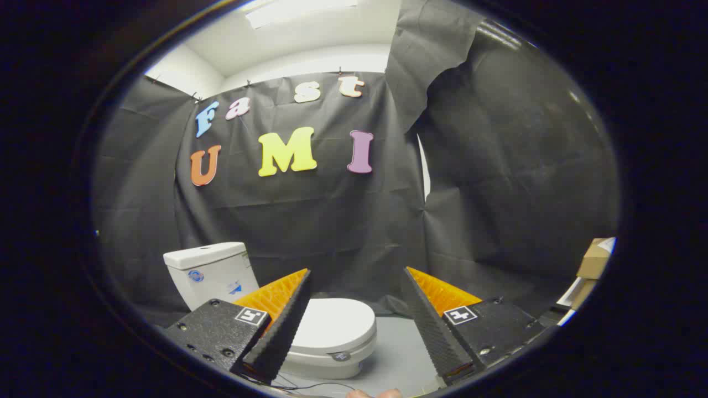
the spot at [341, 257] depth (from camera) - 109 centimetres
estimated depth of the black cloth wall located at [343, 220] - 108 centimetres
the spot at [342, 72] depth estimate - 100 centimetres
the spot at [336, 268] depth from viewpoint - 109 centimetres
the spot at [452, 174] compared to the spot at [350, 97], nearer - the spot at [452, 174]
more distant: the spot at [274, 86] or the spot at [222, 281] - the spot at [274, 86]
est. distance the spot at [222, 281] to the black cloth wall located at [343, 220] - 80 centimetres
